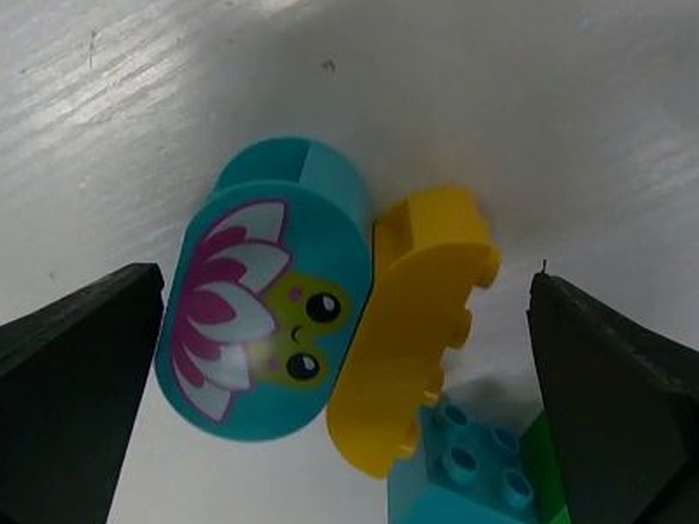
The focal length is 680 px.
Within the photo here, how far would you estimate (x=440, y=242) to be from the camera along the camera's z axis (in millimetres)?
135

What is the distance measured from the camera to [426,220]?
14.6 cm

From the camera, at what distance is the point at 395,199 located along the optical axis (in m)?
0.163

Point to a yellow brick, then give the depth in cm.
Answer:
(412, 325), 14.2 cm

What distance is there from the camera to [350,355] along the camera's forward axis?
5.72 inches

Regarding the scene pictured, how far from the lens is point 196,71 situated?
151 mm

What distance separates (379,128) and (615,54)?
5.5 centimetres

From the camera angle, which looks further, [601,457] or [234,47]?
[234,47]

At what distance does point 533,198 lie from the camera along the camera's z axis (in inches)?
6.35

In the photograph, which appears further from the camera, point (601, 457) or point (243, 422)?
point (243, 422)

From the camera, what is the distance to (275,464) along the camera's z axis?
19.9 centimetres

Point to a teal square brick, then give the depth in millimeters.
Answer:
(499, 490), 169 millimeters

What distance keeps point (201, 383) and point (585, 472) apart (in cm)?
8.0

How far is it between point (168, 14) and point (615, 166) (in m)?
0.108

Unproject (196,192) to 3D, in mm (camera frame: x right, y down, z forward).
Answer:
(-37, -17, 163)

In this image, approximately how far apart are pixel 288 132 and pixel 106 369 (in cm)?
6.5

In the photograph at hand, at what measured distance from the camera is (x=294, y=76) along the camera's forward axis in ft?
0.494

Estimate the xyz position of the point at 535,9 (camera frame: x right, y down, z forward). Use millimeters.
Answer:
(40, -55, 142)
